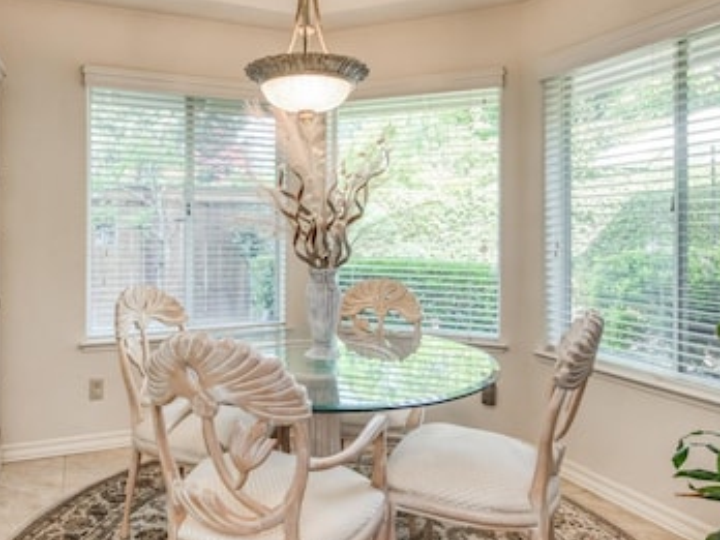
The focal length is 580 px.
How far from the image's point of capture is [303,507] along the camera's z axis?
166 cm

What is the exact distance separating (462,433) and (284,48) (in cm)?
263

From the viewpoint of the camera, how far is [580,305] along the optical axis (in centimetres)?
322

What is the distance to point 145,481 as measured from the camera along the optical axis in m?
2.89

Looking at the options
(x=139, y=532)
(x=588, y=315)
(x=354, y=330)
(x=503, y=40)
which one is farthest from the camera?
(x=503, y=40)

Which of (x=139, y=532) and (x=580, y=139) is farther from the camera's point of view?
(x=580, y=139)

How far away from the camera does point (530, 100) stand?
11.1 ft

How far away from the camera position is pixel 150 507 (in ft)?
8.53

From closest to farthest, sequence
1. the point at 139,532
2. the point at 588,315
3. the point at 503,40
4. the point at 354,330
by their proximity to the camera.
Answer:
the point at 588,315, the point at 139,532, the point at 354,330, the point at 503,40

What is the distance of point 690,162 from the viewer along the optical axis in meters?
2.65

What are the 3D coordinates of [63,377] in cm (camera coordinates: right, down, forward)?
(-171, 61, 317)

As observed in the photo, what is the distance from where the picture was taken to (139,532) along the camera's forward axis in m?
2.39

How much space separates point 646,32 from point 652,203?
0.78 meters

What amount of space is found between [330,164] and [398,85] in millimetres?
646

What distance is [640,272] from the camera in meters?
2.90

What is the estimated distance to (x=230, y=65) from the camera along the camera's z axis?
352 cm

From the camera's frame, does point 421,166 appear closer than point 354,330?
No

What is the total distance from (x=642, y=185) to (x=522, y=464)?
155 cm

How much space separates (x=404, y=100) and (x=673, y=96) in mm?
1453

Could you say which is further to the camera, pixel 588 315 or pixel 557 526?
pixel 557 526

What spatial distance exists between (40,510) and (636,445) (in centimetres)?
274

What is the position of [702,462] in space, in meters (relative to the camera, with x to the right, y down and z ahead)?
(1.37, 0.77, 2.61)

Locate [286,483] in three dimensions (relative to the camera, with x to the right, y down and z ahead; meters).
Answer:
(-0.23, 0.63, 1.74)
